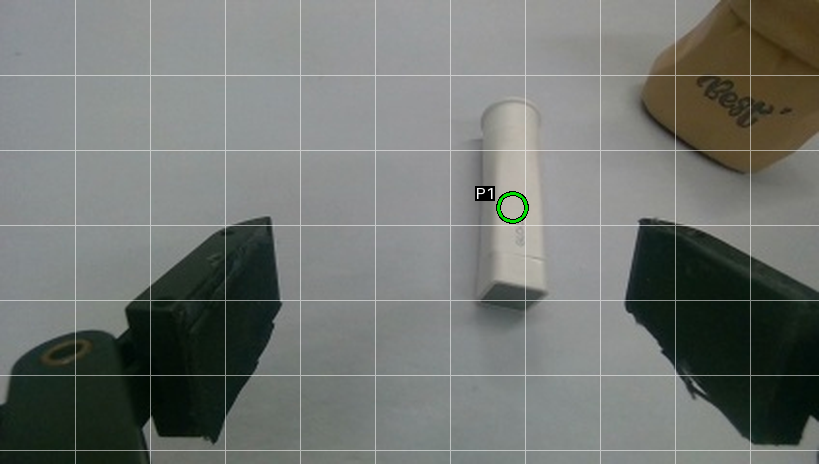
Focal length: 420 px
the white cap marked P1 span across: 0.02 m
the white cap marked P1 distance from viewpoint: 0.15 m
